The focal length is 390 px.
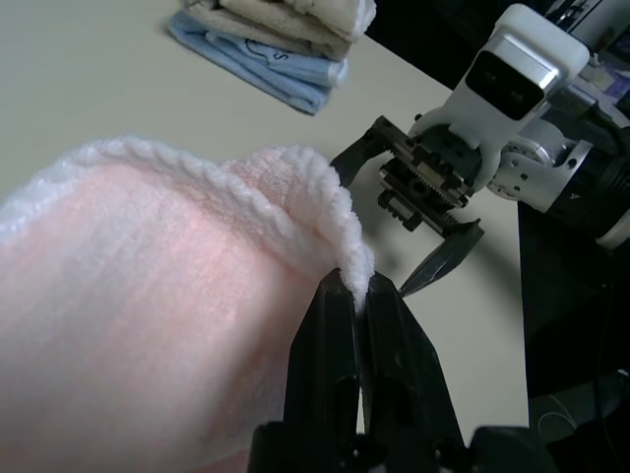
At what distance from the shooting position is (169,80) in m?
0.34

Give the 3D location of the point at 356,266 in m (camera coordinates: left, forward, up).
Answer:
(-0.011, 0.105, -0.008)

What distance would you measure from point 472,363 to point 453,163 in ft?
0.49

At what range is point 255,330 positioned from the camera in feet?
0.44

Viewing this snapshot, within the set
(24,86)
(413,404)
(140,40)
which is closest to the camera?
(413,404)

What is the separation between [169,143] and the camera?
29.1 cm

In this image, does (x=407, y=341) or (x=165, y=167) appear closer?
(x=407, y=341)

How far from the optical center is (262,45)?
0.36 metres

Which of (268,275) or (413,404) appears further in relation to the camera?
(268,275)

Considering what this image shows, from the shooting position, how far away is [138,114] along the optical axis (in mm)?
296

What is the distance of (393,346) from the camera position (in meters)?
0.08

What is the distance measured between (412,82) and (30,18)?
1.477 ft

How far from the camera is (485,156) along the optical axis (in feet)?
0.79

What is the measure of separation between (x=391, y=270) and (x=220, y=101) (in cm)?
21.2

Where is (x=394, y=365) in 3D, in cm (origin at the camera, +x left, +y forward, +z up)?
(-1.6, 7.8, -2.5)

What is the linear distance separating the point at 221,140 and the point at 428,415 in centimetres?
29.1

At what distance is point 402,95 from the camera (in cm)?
51.5

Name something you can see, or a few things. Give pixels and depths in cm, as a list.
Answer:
- towel (166,324): 13.3 cm
